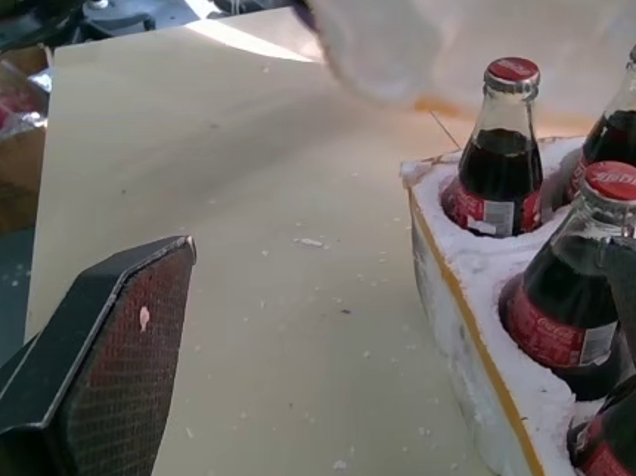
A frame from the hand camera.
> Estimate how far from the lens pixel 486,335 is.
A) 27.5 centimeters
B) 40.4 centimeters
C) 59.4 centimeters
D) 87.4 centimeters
A
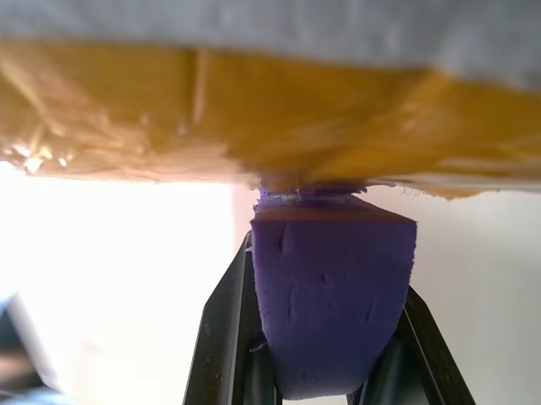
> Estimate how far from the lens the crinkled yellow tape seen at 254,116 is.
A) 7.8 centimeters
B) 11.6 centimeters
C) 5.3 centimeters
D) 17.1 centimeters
C
